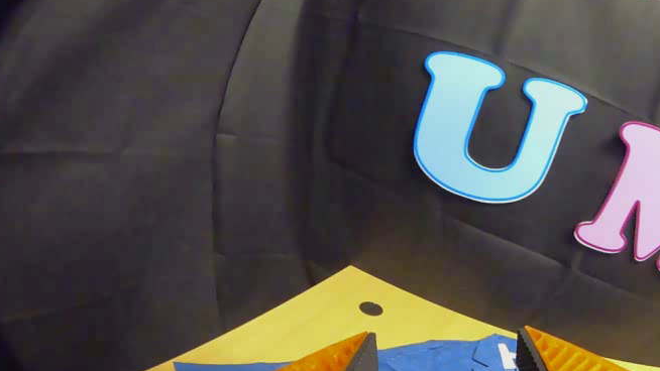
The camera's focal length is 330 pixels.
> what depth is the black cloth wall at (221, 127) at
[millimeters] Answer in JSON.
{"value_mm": 780}
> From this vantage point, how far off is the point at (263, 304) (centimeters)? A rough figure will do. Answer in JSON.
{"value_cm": 97}
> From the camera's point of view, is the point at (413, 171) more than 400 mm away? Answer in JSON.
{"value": true}
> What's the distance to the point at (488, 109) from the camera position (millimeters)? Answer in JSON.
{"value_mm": 548}
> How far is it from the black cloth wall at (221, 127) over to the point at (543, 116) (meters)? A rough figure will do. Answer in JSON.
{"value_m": 0.73}
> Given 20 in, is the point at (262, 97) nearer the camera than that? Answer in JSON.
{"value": false}
